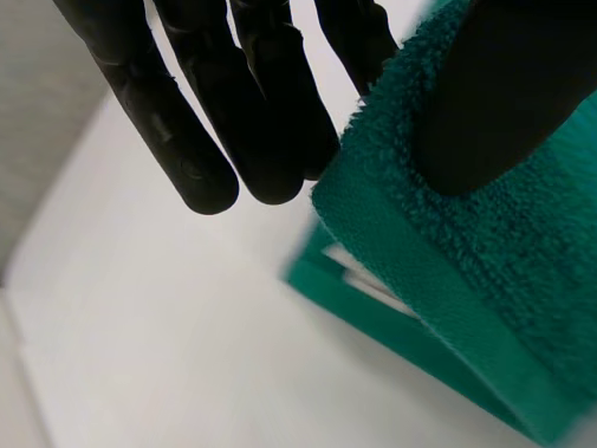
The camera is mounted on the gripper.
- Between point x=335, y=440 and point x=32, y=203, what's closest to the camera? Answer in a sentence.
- Looking at point x=335, y=440 and point x=32, y=203, the camera sits closer to point x=335, y=440.
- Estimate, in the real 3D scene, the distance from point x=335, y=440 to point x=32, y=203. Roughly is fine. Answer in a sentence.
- A straight line from point x=335, y=440 to point x=32, y=203 would be 559 mm long.
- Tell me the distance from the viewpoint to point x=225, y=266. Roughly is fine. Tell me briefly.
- By my estimate, point x=225, y=266 is 349 mm from the camera.
